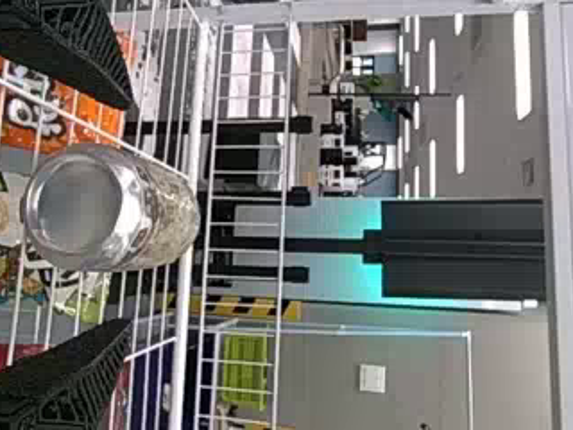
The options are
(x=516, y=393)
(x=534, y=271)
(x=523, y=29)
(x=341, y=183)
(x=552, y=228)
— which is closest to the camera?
(x=552, y=228)

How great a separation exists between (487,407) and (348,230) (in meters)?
1.05

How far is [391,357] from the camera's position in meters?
1.83

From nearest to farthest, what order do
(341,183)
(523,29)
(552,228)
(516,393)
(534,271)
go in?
(552,228) < (534,271) < (516,393) < (523,29) < (341,183)

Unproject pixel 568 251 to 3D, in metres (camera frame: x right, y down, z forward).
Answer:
(0.243, 0.032, 0.330)

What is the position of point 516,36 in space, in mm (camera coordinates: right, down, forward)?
(2275, -1765, 3780)

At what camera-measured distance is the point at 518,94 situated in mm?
3746

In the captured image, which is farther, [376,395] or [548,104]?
[376,395]

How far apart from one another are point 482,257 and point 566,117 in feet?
3.16

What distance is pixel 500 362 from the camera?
5.881 ft

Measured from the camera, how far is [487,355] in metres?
1.80

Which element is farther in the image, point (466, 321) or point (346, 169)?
point (346, 169)

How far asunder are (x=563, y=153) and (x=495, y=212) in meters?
1.00

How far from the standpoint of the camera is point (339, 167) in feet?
26.52

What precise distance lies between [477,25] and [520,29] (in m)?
1.51

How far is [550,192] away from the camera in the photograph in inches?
13.37

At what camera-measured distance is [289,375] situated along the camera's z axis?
1.93m

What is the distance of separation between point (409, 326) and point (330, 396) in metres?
0.51

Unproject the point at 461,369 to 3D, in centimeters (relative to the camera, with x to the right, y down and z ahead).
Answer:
(79.7, 70.8, 175.9)

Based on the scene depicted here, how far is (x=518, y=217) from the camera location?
48.12 inches

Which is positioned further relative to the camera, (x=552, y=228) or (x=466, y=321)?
(x=466, y=321)

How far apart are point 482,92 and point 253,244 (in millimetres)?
4595

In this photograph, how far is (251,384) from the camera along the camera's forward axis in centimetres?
164.4
